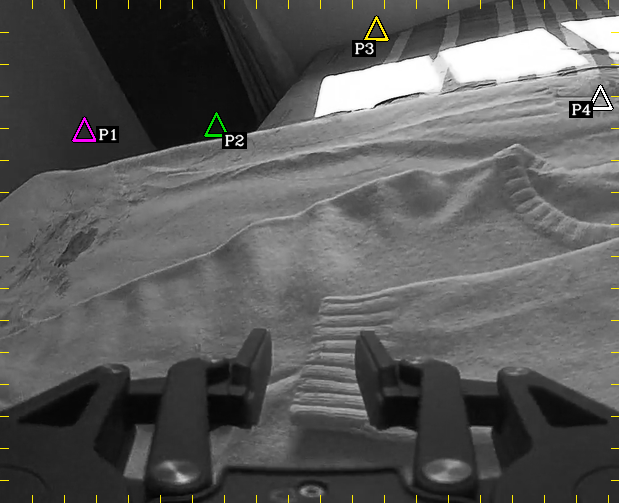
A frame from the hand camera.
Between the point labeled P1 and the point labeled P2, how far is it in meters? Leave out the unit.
0.80
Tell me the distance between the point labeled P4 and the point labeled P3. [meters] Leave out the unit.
1.70
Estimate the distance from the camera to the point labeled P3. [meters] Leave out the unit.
1.77
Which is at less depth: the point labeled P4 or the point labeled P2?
point labeled P4
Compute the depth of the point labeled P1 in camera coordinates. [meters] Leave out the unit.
2.37
